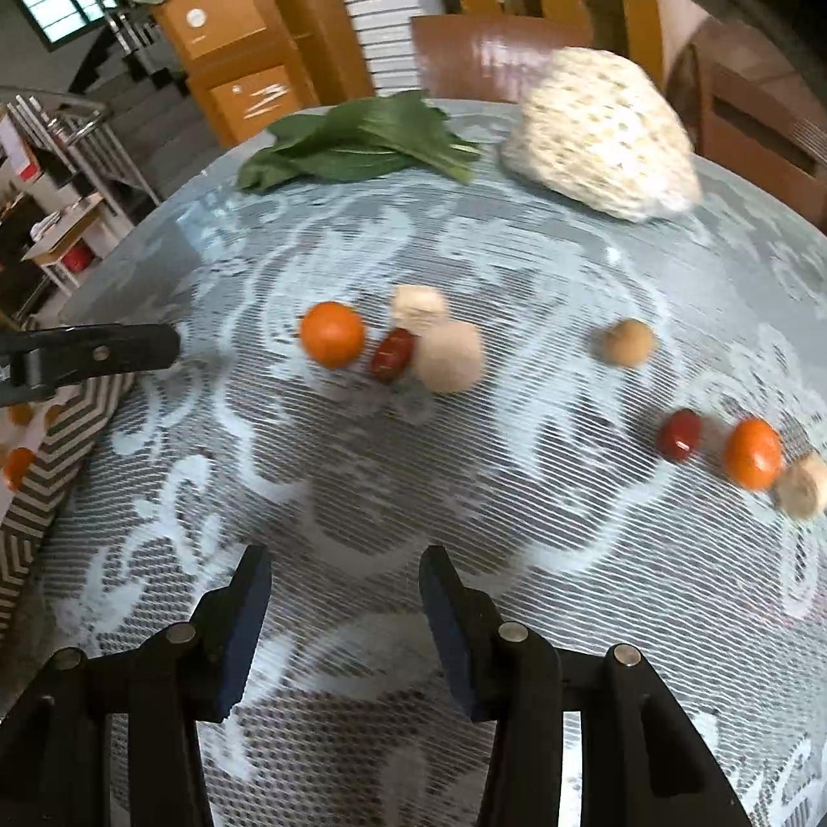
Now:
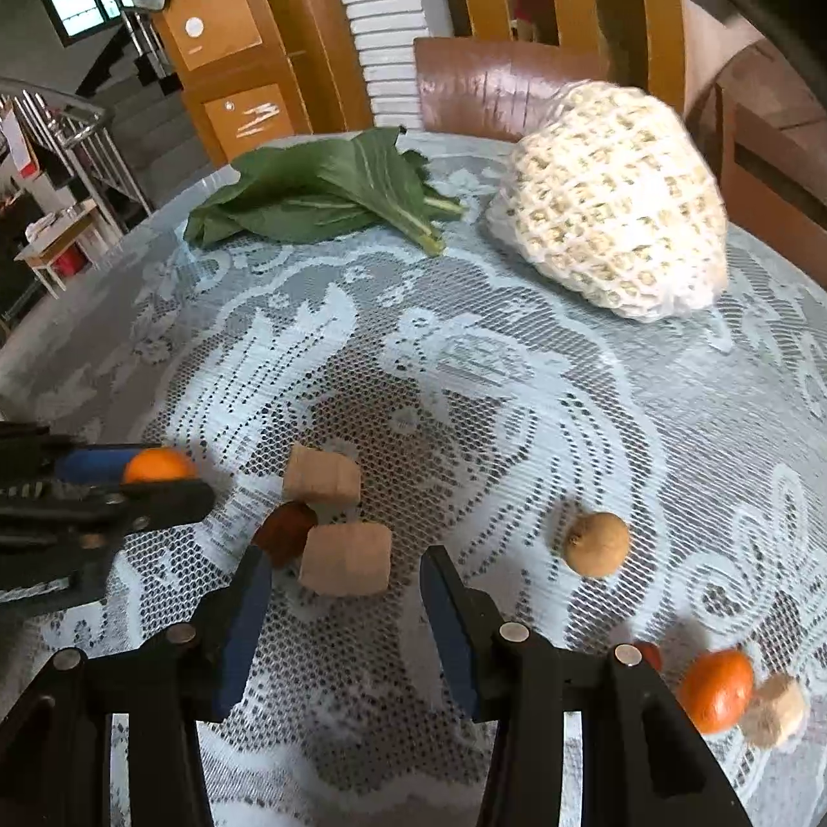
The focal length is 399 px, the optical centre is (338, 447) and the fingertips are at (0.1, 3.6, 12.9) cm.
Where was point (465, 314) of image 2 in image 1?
[498, 220]
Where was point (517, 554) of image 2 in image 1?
[569, 363]
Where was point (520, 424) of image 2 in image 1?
[553, 284]
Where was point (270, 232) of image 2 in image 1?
[325, 173]
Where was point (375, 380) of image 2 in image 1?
[436, 262]
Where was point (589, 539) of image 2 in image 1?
[619, 334]
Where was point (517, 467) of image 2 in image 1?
[557, 309]
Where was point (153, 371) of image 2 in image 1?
[235, 280]
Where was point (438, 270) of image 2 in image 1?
[470, 193]
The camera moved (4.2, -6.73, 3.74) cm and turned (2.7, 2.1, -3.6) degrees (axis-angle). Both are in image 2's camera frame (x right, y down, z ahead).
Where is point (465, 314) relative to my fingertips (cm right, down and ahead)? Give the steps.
In image 1: (498, 220)
Lens distortion: too large to triangulate
Depth by eye ≈ 20.0 cm
Right of the camera ≈ 6.9 cm
Down from the camera ≈ -7.2 cm
Offset = (right, down, depth) - fingertips = (6.9, -7.2, 20.0) - (0.1, 3.6, 12.9) = (6.8, -10.8, 7.1) cm
Between the fingers? no
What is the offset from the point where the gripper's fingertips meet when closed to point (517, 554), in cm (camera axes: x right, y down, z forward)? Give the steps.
In image 1: (569, 363)
Lens distortion: too large to triangulate
Depth by eye ≈ 13.6 cm
Right of the camera ≈ 6.8 cm
Down from the camera ≈ 4.0 cm
Offset = (right, down, depth) - fingertips = (6.8, 4.0, 13.6) - (0.1, 3.6, 12.9) = (6.7, 0.4, 0.7) cm
Between the fingers? no
